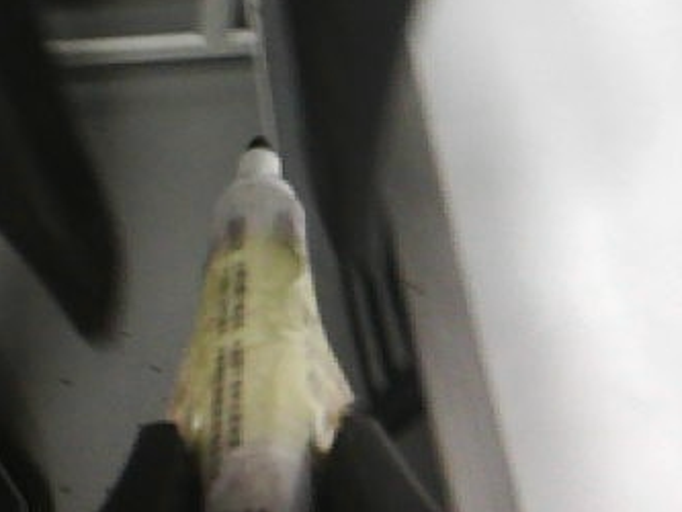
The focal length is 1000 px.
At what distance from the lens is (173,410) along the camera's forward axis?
0.395 feet

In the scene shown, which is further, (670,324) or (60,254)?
(670,324)

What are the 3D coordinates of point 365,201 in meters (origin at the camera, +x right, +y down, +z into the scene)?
(0.003, -0.007, 0.131)

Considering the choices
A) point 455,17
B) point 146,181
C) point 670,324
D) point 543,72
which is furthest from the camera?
point 146,181

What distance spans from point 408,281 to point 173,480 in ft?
0.686

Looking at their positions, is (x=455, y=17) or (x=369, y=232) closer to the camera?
(x=369, y=232)

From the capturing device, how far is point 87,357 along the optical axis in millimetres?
1087

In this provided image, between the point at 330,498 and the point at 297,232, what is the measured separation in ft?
0.182

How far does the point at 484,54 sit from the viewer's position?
0.310 meters

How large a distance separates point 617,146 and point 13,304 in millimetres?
947

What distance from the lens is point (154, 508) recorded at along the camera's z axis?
9.1 cm

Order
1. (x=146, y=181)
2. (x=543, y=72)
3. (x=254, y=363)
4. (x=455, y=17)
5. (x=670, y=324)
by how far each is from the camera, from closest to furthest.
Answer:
(x=254, y=363), (x=670, y=324), (x=543, y=72), (x=455, y=17), (x=146, y=181)

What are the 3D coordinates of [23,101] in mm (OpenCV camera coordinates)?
(-36, -18, 112)

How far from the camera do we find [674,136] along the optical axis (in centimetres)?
26.4

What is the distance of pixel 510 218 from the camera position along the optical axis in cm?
29.3

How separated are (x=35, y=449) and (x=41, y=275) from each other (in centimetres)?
97.7

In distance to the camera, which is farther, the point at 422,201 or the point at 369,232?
the point at 422,201

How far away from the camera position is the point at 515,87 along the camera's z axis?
30.0 cm

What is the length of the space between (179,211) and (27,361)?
24.1 cm

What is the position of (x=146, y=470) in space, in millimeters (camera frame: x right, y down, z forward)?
(-19, 21, 99)

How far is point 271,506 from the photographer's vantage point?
100 mm

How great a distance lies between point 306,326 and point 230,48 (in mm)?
1076

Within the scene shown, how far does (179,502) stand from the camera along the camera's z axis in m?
0.094
